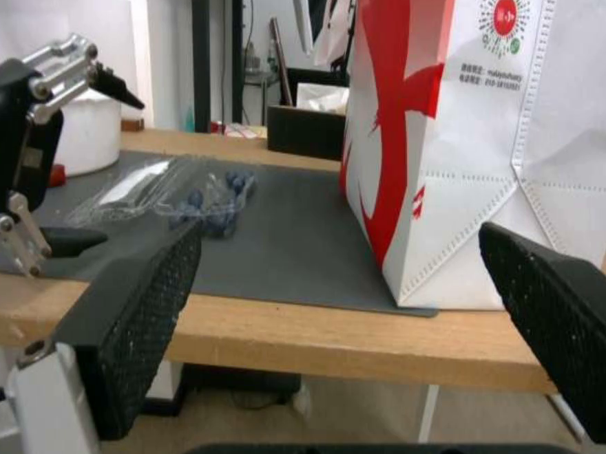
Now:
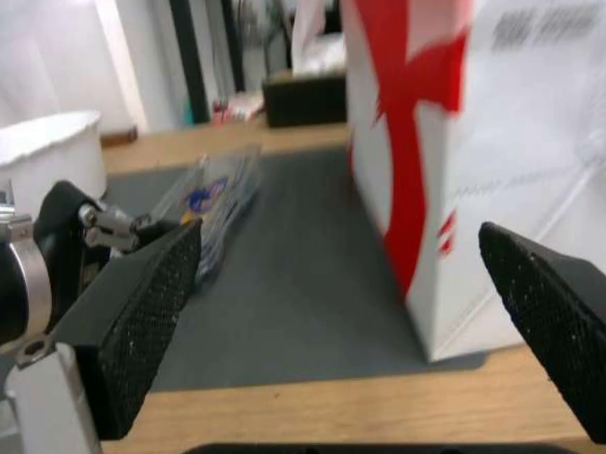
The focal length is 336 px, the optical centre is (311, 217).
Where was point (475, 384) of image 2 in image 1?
[427, 326]
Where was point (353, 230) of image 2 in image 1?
[340, 229]
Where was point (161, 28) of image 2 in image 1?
[179, 42]
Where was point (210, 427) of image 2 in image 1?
[225, 316]
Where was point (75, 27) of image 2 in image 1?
[108, 18]
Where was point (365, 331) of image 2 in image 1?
[347, 286]
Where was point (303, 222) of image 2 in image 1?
[298, 217]
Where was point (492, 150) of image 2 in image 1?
[452, 149]
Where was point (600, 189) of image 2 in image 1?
[522, 199]
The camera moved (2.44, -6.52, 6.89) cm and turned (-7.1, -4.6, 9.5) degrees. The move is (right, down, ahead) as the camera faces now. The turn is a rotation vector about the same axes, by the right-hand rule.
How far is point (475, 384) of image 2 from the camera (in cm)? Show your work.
Match in image 1: (427, 326)
Lens distortion: small, but non-square pixels can throw off triangulation
Estimated depth ≈ 21.4 cm
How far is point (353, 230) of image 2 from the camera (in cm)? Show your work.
Match in image 1: (340, 229)
Lens distortion: small
Without the rotation = (340, 229) rotated by (7.1, 4.6, -9.5) degrees = (366, 180)
Disparity in y = 180 - 230 = -50 px
Pixels from centre = 180 - 217 = -37 px
Depth = (focal length × move down - pixels from centre × move ahead) / disparity = (336 × (-6.52) - (-37) × 6.89) / (-50) = (-2190.72 - (-254.93)) / (-50) = -1935.79 / (-50) = 38.7 cm
